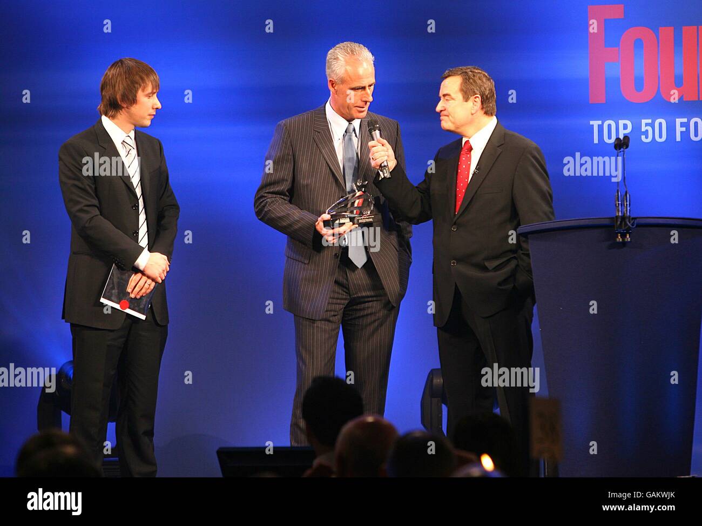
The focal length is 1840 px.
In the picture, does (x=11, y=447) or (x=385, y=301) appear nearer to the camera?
(x=385, y=301)

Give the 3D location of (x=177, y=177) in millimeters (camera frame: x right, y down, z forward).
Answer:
(-990, -491, 10547)

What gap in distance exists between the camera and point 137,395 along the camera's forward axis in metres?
8.13

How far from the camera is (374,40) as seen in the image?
10109 mm

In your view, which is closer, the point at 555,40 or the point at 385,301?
the point at 385,301

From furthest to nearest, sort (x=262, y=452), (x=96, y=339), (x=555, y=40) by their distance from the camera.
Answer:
(x=555, y=40), (x=96, y=339), (x=262, y=452)

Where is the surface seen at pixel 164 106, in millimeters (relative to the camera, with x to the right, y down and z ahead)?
(-1051, -882, 10391)

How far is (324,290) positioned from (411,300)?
2.34m

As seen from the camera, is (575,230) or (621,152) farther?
(621,152)

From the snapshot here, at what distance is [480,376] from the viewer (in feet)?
26.4

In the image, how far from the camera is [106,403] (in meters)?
8.13

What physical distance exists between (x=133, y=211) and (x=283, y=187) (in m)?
0.69

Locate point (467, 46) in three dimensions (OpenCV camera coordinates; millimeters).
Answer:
(634, -1174, 10000)

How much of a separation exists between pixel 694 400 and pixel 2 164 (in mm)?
5072

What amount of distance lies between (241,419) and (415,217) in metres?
2.63

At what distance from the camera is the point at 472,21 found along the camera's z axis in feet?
32.6

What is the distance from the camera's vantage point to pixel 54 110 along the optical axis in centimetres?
1039

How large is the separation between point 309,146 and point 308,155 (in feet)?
0.14

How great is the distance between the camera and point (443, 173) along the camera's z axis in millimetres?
8406

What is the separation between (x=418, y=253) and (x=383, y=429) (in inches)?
208

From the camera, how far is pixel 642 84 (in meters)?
9.60

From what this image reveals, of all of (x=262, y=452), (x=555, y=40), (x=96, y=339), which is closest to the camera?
(x=262, y=452)

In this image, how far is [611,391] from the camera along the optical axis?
256 inches
